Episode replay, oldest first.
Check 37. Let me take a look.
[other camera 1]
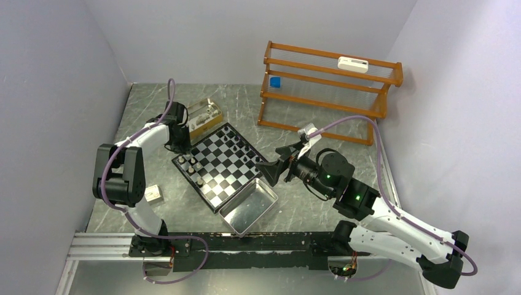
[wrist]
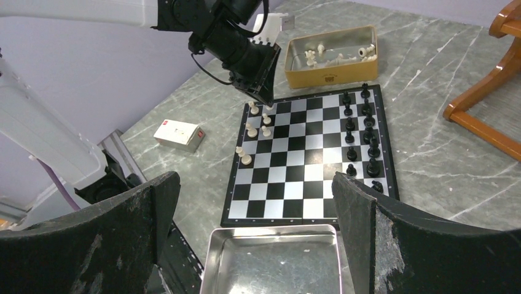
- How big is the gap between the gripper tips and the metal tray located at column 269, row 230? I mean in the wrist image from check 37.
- From the end effector fingertips to the metal tray located at column 269, row 230 it is 11.3 in.
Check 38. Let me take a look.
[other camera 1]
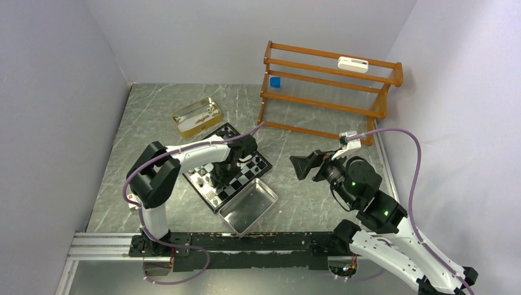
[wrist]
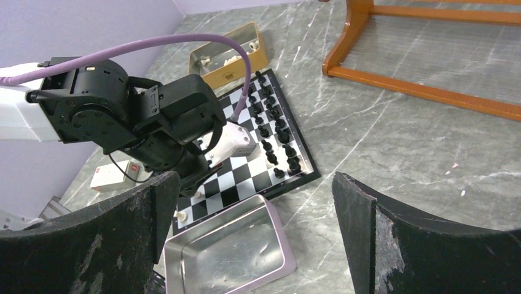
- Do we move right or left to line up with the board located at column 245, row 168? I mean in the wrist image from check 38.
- To line up with the board located at column 245, row 168, the gripper must shift left.
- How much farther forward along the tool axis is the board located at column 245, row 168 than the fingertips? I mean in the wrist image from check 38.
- Projected onto the approach axis, the distance from the fingertips to the board located at column 245, row 168 comes to 7.7 in.
